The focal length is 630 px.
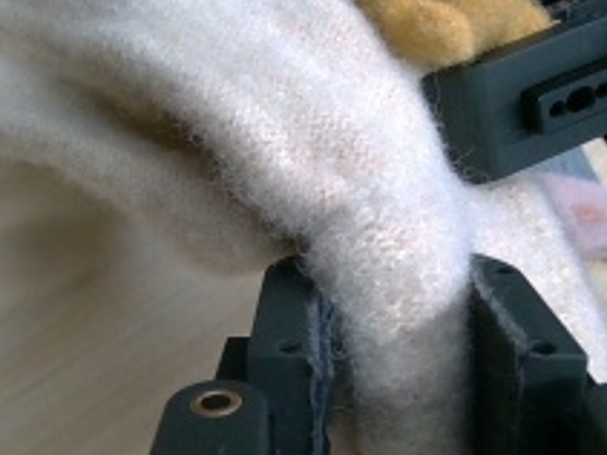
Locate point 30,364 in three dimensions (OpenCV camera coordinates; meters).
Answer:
(-0.077, 0.039, 0.178)

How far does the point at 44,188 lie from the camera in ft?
0.686

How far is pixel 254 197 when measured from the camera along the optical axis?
0.296 ft

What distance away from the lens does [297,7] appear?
3.68 inches

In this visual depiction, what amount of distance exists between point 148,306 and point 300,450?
0.457 feet

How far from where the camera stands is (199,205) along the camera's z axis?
95 mm

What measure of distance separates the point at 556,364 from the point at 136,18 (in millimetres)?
72

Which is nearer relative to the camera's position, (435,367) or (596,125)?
(435,367)

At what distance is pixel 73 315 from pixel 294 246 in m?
0.120

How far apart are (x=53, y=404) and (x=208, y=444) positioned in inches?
5.22

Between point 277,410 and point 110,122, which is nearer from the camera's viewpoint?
point 277,410

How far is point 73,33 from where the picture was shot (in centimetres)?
9.3

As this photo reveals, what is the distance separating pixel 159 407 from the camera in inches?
7.47

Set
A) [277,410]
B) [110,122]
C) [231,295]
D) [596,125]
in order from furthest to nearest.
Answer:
[231,295] → [596,125] → [110,122] → [277,410]

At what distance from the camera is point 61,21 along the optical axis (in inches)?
3.67

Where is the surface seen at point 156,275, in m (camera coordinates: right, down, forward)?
(-0.049, 0.016, 0.213)

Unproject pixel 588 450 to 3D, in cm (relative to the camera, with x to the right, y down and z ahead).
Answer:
(3.1, 2.4, 6.5)

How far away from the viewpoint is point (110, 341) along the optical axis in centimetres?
19.3

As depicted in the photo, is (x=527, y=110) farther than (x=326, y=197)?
Yes

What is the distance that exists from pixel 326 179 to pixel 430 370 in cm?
3.1

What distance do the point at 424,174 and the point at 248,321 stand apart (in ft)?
0.463

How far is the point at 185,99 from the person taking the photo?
8.8cm

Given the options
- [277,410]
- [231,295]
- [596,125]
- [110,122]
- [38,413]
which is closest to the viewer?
[277,410]
